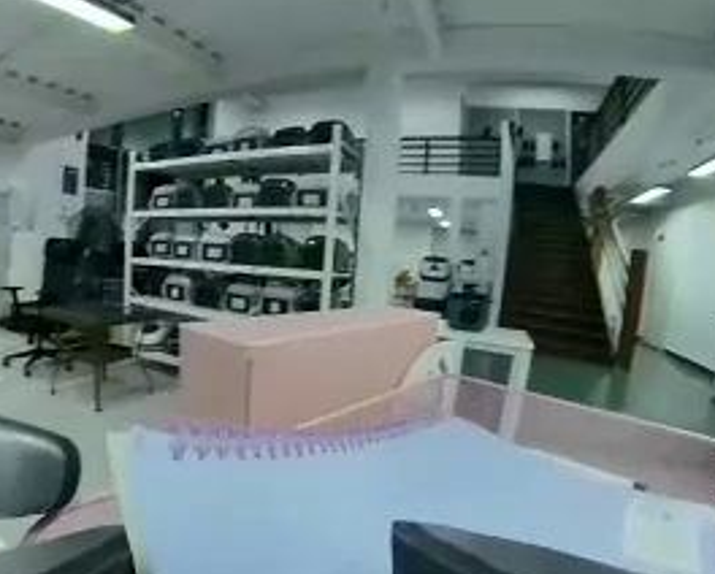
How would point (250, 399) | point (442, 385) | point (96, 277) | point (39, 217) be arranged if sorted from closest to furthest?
point (250, 399), point (442, 385), point (96, 277), point (39, 217)

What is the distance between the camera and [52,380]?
306.0cm

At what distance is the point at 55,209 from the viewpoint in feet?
17.388

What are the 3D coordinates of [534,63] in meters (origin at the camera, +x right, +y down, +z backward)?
(1.257, -1.531, -2.657)

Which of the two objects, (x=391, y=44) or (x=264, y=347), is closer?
(x=264, y=347)

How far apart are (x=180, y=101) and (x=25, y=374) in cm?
319.8

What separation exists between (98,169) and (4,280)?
2410 millimetres

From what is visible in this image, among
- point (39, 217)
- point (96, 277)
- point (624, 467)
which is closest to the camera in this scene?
point (624, 467)

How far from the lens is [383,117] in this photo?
2990 mm

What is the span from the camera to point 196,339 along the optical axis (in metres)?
0.203

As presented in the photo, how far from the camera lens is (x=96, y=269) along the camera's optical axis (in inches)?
167.29

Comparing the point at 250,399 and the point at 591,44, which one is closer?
the point at 250,399

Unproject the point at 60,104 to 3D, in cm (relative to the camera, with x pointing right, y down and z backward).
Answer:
(-327.8, -220.7, -374.7)

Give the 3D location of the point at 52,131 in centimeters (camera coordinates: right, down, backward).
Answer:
(-394.5, -220.6, -438.1)

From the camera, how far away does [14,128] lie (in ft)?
14.237

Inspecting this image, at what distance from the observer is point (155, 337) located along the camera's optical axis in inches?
142.23

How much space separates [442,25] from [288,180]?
5.289 feet

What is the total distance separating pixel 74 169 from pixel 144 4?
4309 millimetres

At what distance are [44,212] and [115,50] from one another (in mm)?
3559

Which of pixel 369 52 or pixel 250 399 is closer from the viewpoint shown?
pixel 250 399

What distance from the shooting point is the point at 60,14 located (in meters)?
2.307

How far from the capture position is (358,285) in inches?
119.15

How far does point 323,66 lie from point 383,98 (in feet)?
1.984
